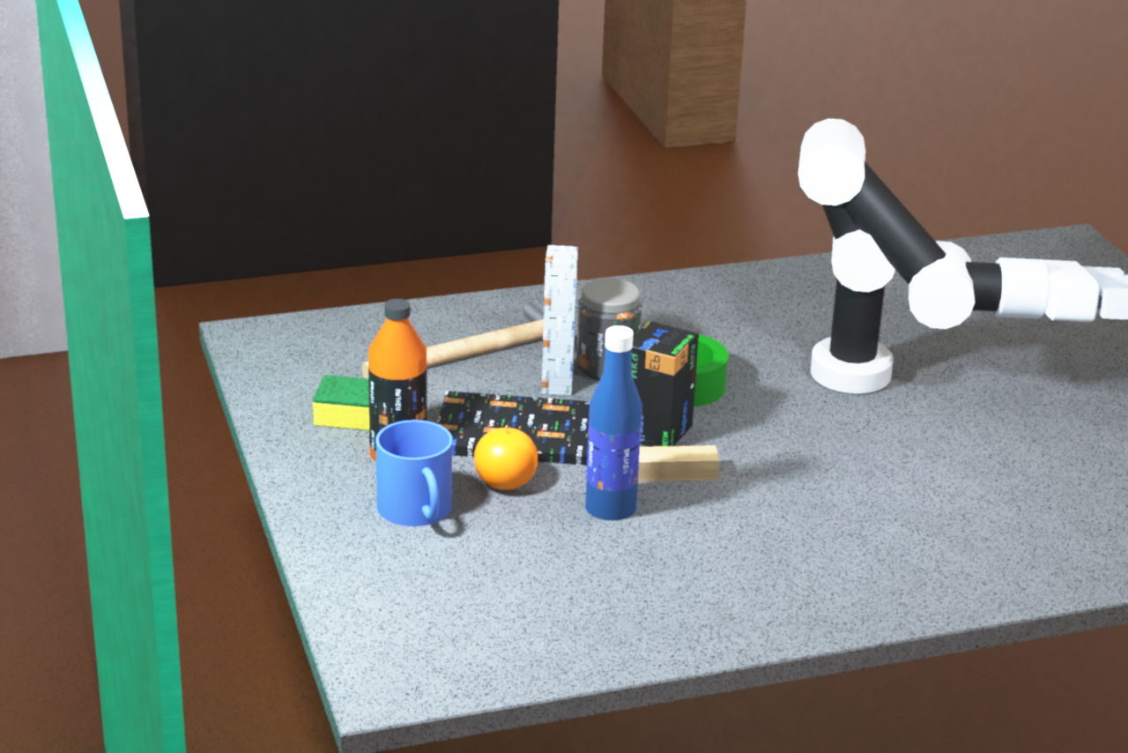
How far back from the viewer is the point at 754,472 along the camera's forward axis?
8.456 ft

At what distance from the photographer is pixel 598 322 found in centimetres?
271.9

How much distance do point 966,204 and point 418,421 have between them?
9.011 feet

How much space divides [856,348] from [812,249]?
1.998 metres

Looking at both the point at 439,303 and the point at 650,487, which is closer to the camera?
the point at 650,487

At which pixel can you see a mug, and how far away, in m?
[414,473], 2.415 m

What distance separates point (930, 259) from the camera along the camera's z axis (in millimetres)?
2636

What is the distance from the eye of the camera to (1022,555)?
7.998ft

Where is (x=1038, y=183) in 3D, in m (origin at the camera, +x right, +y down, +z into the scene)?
(1.127, -0.457, 5.070)

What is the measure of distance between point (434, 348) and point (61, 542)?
3.710 ft

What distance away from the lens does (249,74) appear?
168.77 inches

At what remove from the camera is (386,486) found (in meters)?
2.437

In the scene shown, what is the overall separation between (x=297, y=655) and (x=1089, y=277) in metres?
1.408

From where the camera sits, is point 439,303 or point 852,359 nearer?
point 852,359

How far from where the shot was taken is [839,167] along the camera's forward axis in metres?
2.611

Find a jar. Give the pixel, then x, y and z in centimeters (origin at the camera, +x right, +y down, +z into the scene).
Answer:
(601, 315), at (4.8, -7.8, 271.6)

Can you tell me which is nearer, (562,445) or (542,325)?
(562,445)

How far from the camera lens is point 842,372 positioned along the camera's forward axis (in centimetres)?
273.7

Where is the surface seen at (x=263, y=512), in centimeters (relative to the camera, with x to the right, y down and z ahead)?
(-34.7, 15.7, 246.9)
